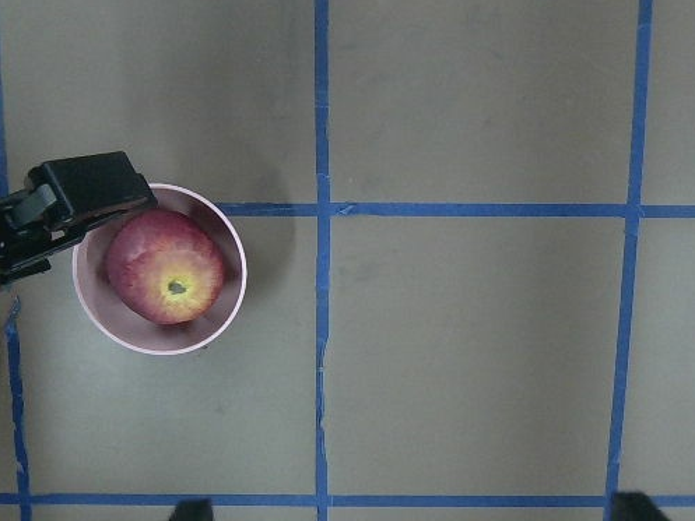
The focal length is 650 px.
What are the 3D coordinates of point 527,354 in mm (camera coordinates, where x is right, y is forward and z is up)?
(143, 512, -74)

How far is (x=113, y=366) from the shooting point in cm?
52.0

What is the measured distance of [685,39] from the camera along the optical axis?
0.478 metres

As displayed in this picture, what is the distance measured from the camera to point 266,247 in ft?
1.655

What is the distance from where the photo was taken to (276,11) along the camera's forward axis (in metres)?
0.480

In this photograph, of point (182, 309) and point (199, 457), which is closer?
point (182, 309)

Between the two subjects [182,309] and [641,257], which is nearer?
[182,309]

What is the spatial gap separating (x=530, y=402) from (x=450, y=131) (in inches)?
8.84

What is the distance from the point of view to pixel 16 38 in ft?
1.592

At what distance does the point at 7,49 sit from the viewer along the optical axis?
48.6 cm

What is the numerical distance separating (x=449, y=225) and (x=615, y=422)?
8.34 inches

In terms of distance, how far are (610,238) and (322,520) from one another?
0.325m

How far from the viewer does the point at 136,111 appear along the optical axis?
0.491 meters

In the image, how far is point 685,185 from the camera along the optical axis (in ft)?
1.615

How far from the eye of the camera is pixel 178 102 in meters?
0.490

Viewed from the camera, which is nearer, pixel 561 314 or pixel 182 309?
pixel 182 309

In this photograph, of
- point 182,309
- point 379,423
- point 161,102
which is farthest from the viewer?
point 379,423

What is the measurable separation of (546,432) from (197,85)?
38.5 centimetres

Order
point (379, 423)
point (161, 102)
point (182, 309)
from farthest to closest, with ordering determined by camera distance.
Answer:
point (379, 423), point (161, 102), point (182, 309)

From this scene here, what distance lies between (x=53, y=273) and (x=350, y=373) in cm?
24.5

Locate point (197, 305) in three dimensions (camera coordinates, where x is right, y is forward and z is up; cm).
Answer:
(-10.7, 46.5, -3.2)

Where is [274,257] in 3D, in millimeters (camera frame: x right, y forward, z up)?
(-56, 505, 2)

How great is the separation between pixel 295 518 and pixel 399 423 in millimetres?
119
